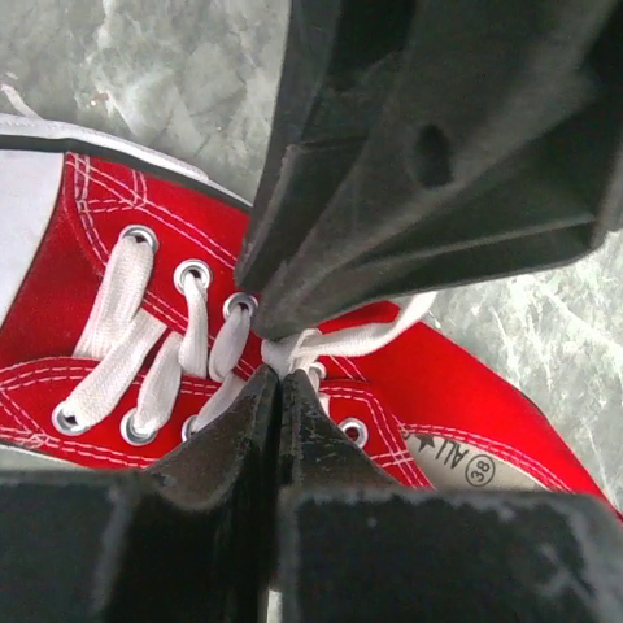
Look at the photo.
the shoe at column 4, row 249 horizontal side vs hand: Left.
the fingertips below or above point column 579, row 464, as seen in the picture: Above.
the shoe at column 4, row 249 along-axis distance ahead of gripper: 0.010 meters.
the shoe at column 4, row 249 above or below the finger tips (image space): Above.
